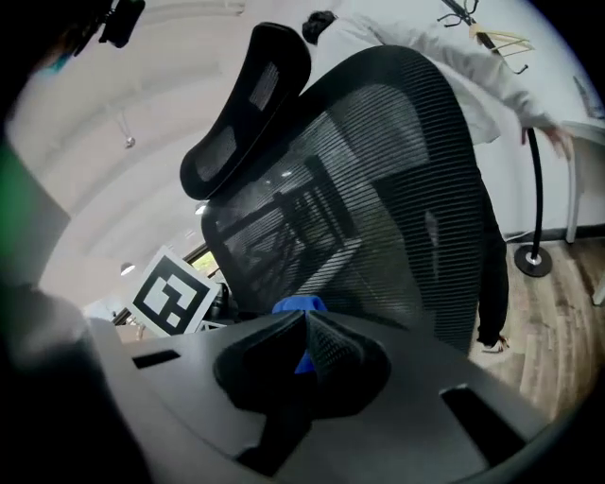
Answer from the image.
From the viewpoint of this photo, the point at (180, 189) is 3392 mm away.
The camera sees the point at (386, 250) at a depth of 152 mm.
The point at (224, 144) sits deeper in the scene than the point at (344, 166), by 63 mm.
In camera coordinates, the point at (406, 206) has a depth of 129 mm.
